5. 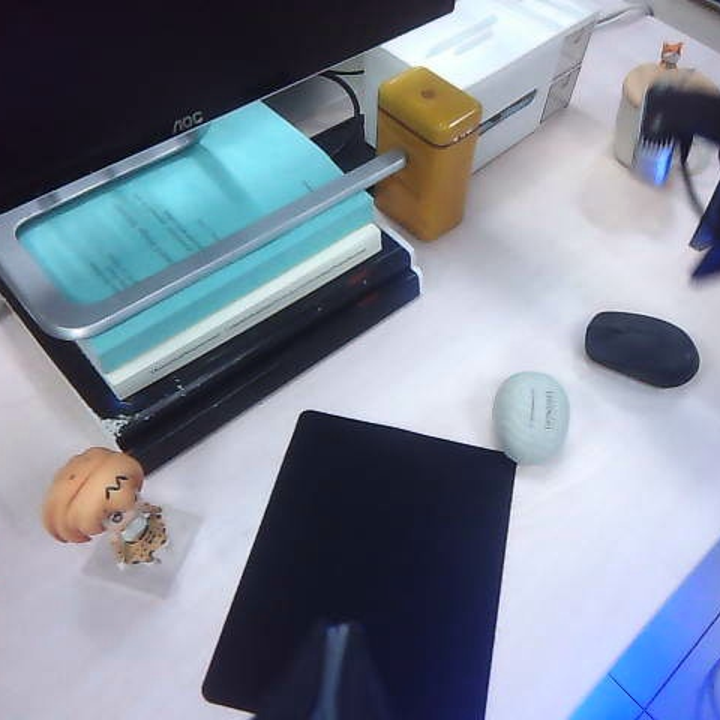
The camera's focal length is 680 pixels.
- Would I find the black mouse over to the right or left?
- right
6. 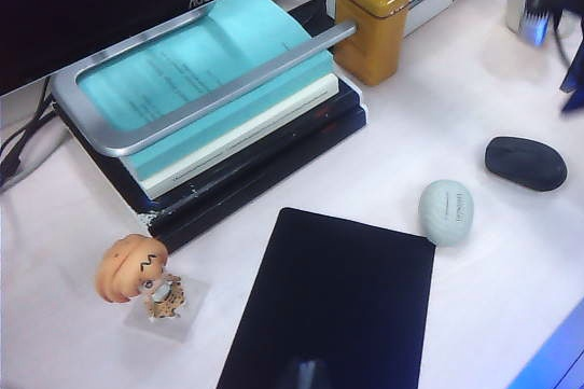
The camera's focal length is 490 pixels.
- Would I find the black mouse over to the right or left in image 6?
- right
